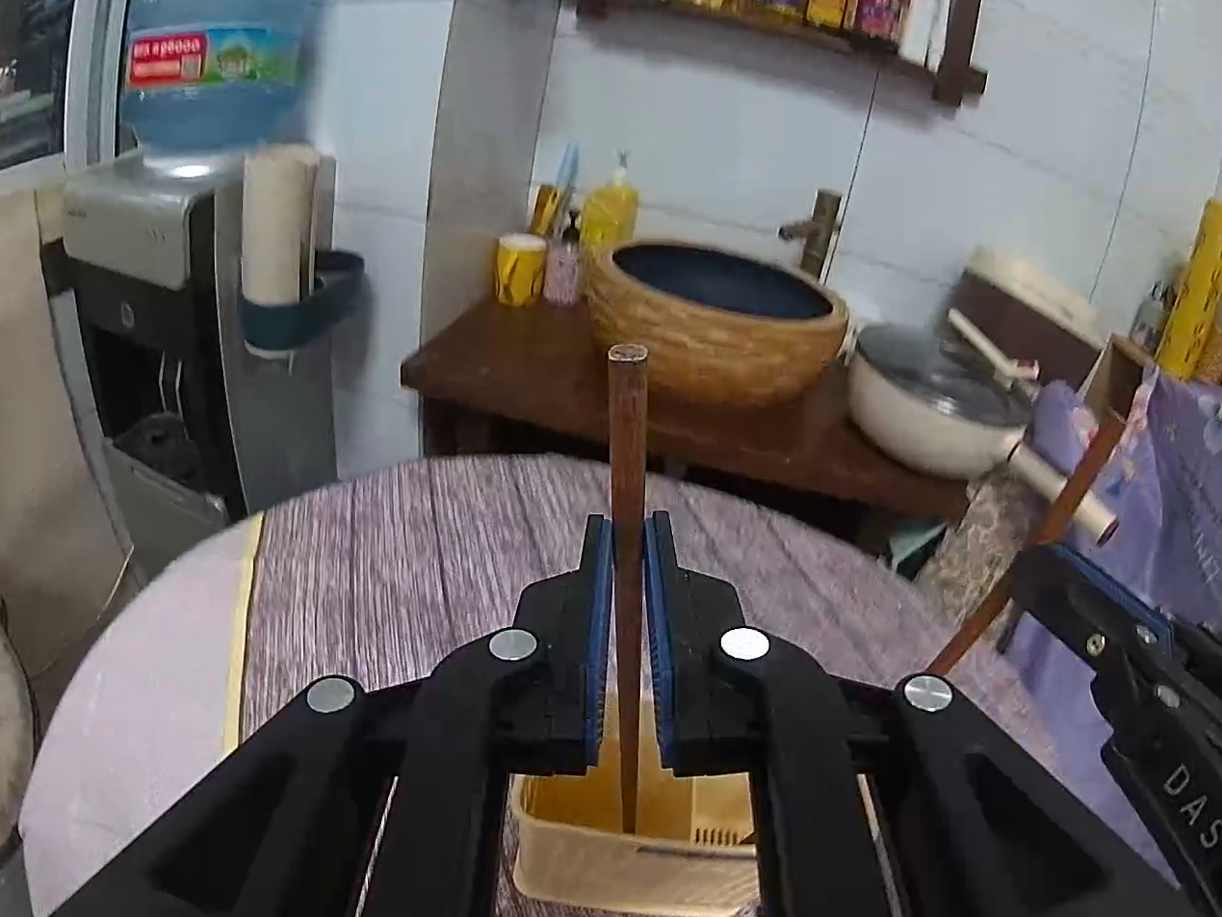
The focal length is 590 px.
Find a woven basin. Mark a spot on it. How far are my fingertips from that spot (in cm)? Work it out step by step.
Where the fingertips would meet: pixel (627, 534), depth ≈ 13.1 cm
Woven basin: pixel (731, 327), depth ≈ 68.8 cm
Ahead = object depth − fingertip depth = 68.8 − 13.1 = 55.7 cm
Right of the fingertips ≈ 12.1 cm
Down from the fingertips ≈ -9.7 cm
Total distance = √(ahead² + right² + down²) = √(55.7² + 12.1² + (-9.7)²) = 57.8 cm
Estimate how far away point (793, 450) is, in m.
0.73
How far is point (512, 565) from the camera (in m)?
0.47
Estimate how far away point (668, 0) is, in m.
0.82
